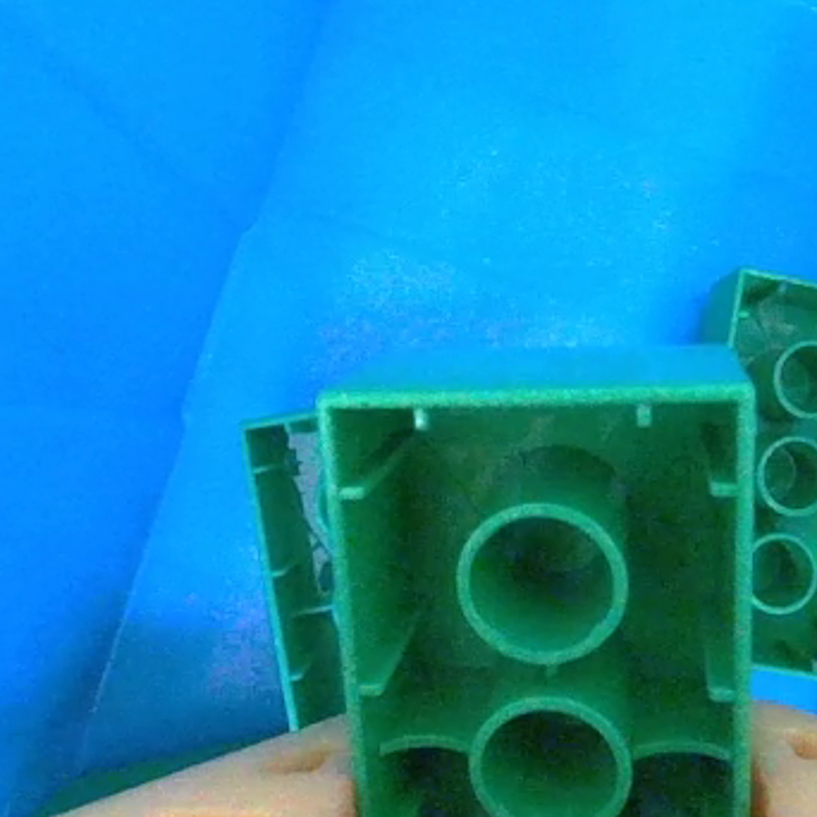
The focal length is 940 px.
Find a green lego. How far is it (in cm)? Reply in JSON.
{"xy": [285, 445], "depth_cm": 15.3}
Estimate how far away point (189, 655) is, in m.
0.16
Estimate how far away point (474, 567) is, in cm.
7.3
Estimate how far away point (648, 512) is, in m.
0.08
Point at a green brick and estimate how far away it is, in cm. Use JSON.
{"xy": [543, 507], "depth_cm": 6.9}
